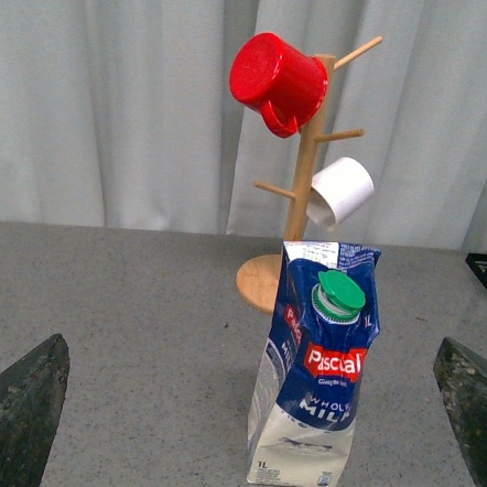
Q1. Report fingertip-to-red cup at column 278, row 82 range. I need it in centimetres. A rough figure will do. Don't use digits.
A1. thirty-five centimetres

